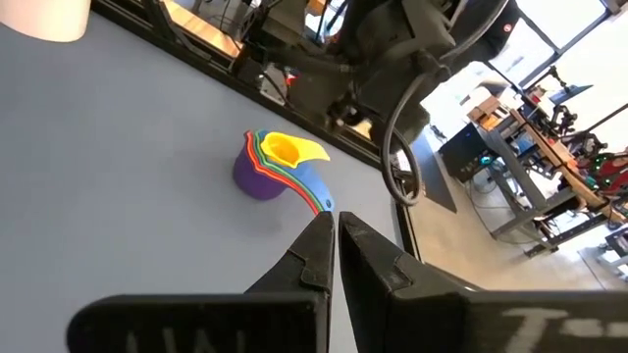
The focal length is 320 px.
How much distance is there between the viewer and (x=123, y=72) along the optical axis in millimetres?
440

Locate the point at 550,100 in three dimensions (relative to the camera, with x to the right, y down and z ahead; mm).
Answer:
(2555, -800, 3402)

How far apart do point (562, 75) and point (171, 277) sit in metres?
4.60

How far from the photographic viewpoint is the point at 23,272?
0.798 feet

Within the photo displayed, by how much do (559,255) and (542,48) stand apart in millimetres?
2833

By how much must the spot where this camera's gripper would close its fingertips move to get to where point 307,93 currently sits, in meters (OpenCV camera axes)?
(-0.015, -0.098, 0.204)

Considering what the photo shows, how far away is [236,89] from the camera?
1.860 feet

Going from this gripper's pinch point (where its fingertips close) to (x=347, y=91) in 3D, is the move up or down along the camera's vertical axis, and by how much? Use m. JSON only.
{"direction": "up", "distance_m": 0.097}

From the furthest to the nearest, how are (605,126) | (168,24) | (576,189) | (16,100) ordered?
(605,126) > (576,189) > (168,24) > (16,100)

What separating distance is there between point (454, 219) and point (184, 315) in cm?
304.4

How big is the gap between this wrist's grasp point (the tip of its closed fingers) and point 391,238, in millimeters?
467

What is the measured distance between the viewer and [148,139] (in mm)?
391

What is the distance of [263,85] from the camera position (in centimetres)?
59.0

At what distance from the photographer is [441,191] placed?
9.774 feet

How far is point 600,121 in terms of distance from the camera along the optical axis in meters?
3.25

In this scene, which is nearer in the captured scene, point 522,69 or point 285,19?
point 285,19

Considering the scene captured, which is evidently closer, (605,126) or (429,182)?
(429,182)

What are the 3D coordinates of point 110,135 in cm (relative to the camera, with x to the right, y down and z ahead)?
(-23.0, -4.5, 36.3)

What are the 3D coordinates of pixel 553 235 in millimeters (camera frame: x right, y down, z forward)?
(2445, 614, 3216)

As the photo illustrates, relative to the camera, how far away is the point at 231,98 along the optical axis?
54.7cm

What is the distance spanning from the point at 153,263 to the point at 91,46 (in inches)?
12.93

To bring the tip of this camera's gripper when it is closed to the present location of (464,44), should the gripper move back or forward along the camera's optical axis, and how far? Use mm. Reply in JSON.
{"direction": "forward", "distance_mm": 133}

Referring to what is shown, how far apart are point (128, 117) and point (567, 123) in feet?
13.29

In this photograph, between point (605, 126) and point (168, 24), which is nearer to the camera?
point (168, 24)

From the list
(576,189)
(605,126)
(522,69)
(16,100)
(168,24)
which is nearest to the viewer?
(16,100)

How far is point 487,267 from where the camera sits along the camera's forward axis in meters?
2.56

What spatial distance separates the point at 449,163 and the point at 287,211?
339.8 centimetres
